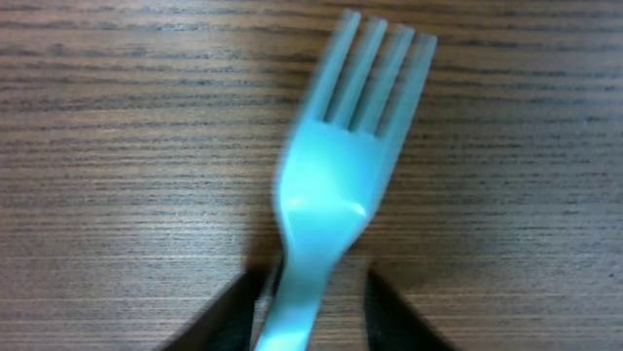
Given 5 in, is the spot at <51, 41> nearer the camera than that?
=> yes
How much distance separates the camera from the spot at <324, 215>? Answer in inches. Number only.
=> 3.1
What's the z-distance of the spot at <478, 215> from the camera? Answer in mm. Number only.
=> 86
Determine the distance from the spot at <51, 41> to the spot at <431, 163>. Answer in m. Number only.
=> 0.095
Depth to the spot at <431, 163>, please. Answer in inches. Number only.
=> 3.2
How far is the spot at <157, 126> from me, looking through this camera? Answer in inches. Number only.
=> 3.1
